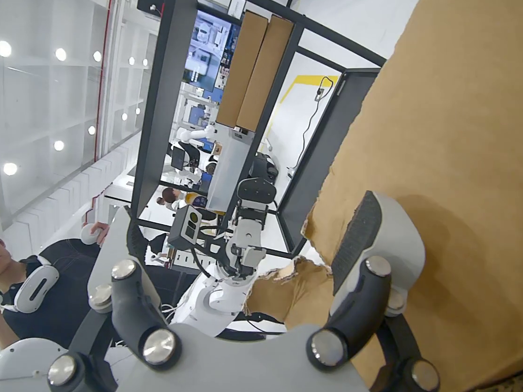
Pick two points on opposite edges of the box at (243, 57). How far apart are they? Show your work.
Actual span ≈ 29.9 cm
Edges: (224, 124), (257, 14)
Span in the image = √((257 - 224)² + (124 - 14)²) = 115 px
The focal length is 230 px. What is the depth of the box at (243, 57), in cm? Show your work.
Distance = focal length · actual span / span in the image = 230 · 29.9 / 115 = 59.8 cm
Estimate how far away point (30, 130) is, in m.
3.678
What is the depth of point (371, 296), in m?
0.070
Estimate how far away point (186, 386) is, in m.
0.060
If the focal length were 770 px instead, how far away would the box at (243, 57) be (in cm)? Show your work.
Distance = focal length · actual span / span in the image = 770 · 29.9 / 115 = 200.2 cm
